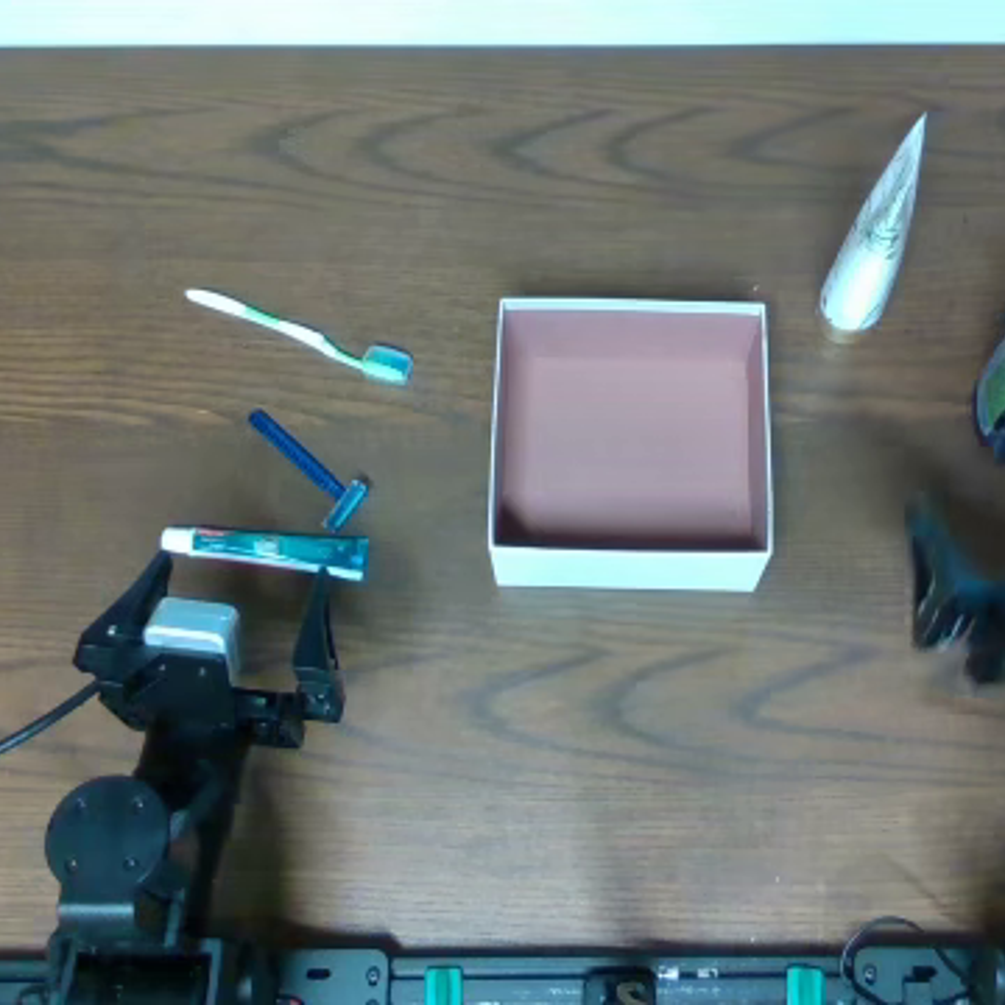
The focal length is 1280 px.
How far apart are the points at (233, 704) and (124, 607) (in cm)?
8.9
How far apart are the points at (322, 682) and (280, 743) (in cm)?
5.7
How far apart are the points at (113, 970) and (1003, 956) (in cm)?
47.8
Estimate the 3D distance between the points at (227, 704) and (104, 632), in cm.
8.2
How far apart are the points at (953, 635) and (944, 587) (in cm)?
3.9
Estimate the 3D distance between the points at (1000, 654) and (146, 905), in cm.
43.6
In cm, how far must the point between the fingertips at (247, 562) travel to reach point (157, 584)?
5.4
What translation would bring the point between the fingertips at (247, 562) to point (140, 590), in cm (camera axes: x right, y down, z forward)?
-5.3, 1.4, -3.2
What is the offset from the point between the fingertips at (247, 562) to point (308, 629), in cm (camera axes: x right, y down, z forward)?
4.4, 3.6, -4.2
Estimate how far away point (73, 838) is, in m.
0.591
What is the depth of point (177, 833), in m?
0.610
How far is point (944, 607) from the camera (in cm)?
63.9
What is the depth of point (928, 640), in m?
0.675
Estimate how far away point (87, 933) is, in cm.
59.7
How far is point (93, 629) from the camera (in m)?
0.703
